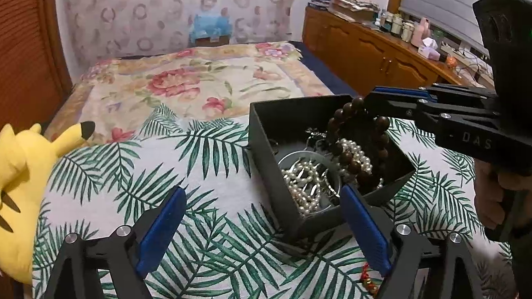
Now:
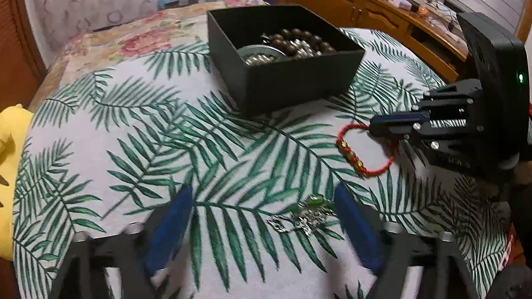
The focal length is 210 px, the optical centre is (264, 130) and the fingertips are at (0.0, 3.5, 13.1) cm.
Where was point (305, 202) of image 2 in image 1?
out of view
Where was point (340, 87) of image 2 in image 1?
[383, 202]
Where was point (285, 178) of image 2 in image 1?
out of view
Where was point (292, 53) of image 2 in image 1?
[339, 156]
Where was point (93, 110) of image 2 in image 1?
[119, 197]
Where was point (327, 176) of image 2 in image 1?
out of view
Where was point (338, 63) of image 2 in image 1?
[389, 190]
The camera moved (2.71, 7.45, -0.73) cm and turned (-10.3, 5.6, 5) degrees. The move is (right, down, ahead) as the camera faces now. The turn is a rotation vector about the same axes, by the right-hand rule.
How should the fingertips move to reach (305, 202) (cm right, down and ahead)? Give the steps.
Match in image 1: out of view, so can't triangulate
Depth by eye ≈ 14.0 cm
Right of the camera ≈ 2.9 cm
Down from the camera ≈ 5.1 cm
Offset = (right, down, depth) − fingertips = (2.9, 5.1, 14.0) − (0.0, 3.5, 13.1) = (2.9, 1.6, 0.9) cm
Is that point where the fingertips would close? maybe
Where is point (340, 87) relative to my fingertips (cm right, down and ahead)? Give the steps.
Match in image 1: (383, 202)
Lens distortion: too large to triangulate
Depth by eye ≈ 20.8 cm
Right of the camera ≈ 8.0 cm
Down from the camera ≈ -4.5 cm
Offset = (right, down, depth) − fingertips = (8.0, -4.5, 20.8) − (0.0, 3.5, 13.1) = (8.0, -8.0, 7.7) cm
Is that point where the fingertips would close? no
